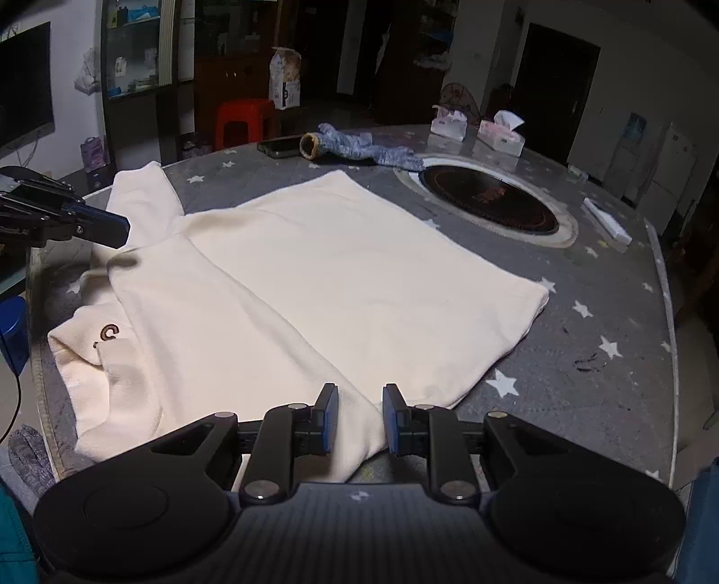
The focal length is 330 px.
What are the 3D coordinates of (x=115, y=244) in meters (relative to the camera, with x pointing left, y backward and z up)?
(0.170, -0.185, 0.046)

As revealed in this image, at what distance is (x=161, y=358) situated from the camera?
0.559 feet

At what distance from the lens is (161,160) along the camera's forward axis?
5.250ft

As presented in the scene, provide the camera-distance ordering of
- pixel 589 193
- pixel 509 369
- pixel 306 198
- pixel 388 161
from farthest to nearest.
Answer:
pixel 589 193 → pixel 388 161 → pixel 306 198 → pixel 509 369

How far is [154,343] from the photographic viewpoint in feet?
0.578

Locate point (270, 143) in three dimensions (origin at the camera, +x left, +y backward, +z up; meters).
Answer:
(0.144, -0.483, 0.274)

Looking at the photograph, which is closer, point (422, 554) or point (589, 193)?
point (422, 554)

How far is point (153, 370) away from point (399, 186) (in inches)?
14.62

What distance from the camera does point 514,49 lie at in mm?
3065

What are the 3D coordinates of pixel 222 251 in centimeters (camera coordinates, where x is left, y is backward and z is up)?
(11.4, -25.9, 5.0)

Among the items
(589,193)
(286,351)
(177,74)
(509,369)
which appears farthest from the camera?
(177,74)

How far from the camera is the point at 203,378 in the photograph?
17.0 cm

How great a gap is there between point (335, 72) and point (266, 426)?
5.055 m

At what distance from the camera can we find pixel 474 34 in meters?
2.817

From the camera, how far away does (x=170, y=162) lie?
156.7 cm

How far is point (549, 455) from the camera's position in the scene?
0.207 ft

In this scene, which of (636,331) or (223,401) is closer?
(223,401)

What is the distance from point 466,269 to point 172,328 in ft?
0.782

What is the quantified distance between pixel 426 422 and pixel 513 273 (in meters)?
0.259

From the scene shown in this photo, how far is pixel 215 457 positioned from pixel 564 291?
346mm

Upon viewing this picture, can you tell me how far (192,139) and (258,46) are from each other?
91.4 centimetres

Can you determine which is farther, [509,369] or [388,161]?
[388,161]

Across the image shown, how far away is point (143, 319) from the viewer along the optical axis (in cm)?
18.7
